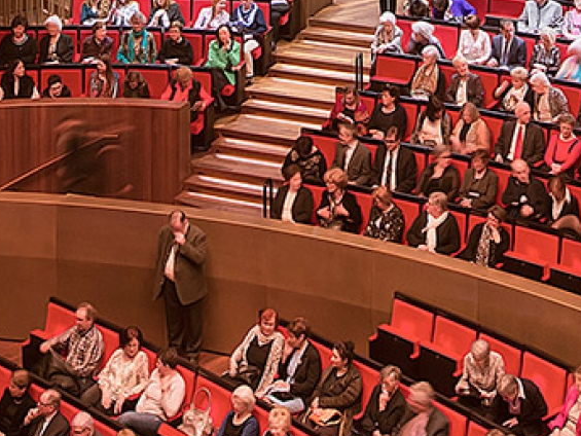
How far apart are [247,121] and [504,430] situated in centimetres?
487

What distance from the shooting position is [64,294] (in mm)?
9054

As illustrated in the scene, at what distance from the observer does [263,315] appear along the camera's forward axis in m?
7.75

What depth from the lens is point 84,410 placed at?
7206 mm

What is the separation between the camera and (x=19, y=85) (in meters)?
10.6

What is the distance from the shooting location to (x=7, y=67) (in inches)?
423

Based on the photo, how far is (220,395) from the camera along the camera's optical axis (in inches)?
289

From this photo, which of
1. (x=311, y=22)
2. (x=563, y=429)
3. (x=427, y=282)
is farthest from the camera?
(x=311, y=22)

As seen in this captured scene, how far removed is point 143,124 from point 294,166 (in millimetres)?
1115

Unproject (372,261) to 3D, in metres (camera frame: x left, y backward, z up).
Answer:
(-0.44, -8.31, -0.23)

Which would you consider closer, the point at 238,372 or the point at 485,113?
the point at 238,372

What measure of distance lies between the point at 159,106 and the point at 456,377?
3.26 meters

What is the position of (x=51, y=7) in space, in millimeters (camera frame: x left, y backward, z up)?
(1957, -12979, 1726)

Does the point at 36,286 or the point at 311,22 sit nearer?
the point at 36,286

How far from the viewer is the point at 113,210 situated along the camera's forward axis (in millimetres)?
8913

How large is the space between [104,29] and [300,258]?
340 centimetres

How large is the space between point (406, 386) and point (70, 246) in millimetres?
2679

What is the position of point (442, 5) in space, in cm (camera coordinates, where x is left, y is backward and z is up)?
(-115, -1180, 160)

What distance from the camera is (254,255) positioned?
8.75 meters

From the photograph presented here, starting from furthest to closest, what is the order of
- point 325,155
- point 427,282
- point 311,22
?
1. point 311,22
2. point 325,155
3. point 427,282

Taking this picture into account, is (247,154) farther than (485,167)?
Yes

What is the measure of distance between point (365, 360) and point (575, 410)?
110 cm

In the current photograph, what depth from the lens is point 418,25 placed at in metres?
10.9
